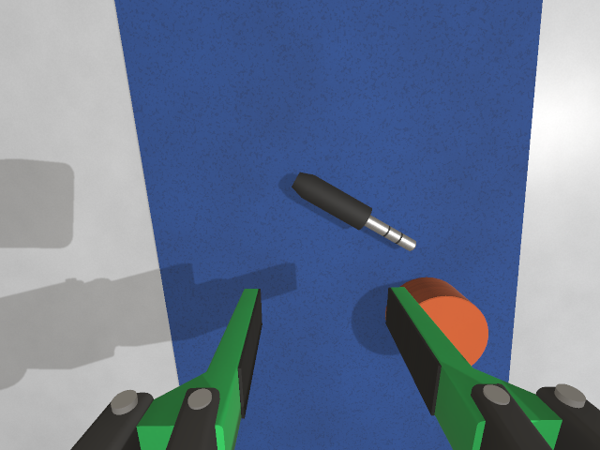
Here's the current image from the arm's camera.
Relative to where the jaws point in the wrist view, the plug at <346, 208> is 2.9 cm up.
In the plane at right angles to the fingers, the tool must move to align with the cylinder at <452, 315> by 6.5 cm to the right and 2.0 cm down.
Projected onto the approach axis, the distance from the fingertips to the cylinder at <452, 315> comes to 2.5 cm.
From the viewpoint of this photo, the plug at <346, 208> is 14.5 cm away.
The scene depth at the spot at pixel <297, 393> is 18.3 cm.
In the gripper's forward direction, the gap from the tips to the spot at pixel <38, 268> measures 6.2 cm.
